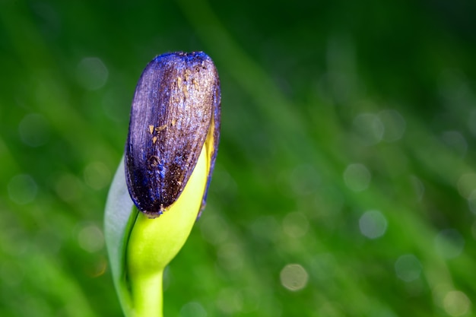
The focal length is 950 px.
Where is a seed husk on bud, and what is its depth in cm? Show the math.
Pixel: (172, 129)
Edges: (149, 216), (191, 53)
Span in the image = sqrt((191 - 149)^2 + (216 - 53)^2) = 168 px
Physical span ≈ 1.1 cm
Depth = focal length * physical span / span in the image = 950 * 1.1 / 168 = 6.2 cm
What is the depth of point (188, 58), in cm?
6.5
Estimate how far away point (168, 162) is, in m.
0.065
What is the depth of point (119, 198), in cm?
6.8
